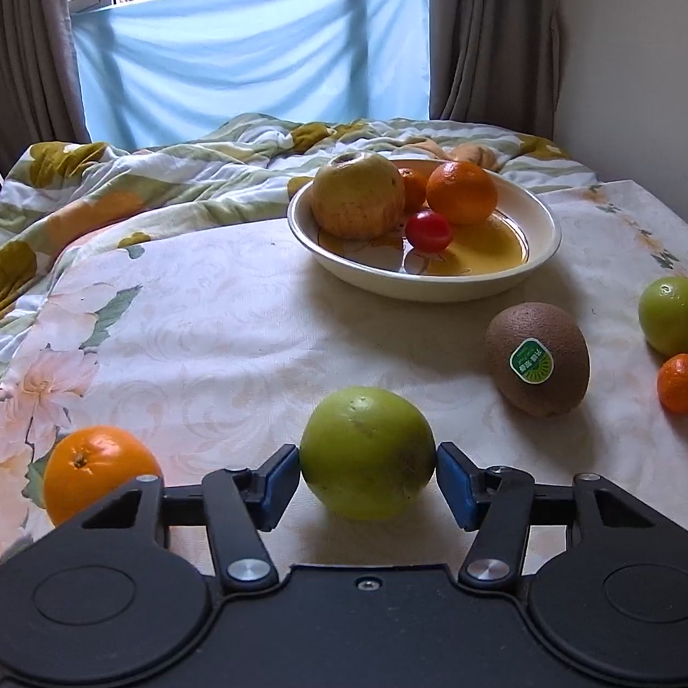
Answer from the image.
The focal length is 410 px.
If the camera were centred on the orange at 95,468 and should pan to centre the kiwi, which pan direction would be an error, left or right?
left
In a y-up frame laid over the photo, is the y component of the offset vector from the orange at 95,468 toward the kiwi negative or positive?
positive
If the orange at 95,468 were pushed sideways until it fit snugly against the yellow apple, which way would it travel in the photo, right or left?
right
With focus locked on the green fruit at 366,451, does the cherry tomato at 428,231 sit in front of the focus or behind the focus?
behind the focus
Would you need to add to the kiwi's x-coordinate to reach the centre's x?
no
